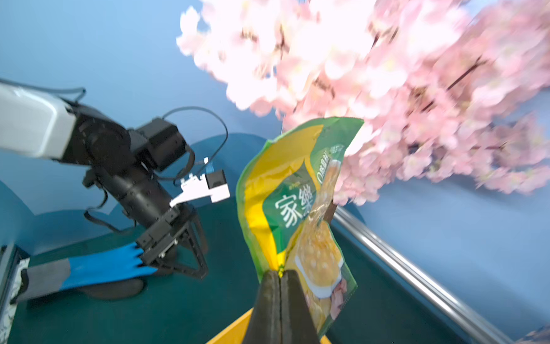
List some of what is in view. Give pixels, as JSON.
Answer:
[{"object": "crinkled foil condiment packet", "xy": [296, 197]}]

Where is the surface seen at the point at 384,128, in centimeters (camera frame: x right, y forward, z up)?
(11.8, 22.9, 4.4)

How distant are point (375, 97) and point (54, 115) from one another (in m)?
0.32

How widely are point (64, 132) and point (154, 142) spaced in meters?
0.09

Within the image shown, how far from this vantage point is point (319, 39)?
0.628 ft

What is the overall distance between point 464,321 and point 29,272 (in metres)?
0.86

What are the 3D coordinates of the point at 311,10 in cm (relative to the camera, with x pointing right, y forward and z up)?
(3.3, 18.9, 13.7)

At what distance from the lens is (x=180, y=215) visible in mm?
309

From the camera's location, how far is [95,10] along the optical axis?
1.333 feet

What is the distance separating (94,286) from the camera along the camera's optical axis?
409mm

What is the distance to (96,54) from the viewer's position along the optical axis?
43.2 centimetres

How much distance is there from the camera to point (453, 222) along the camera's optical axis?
0.47 metres

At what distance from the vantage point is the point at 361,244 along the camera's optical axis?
0.63m

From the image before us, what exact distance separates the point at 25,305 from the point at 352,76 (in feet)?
2.10

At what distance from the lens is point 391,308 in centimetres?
50.7

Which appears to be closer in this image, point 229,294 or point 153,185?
point 153,185

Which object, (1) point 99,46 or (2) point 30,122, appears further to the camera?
(1) point 99,46
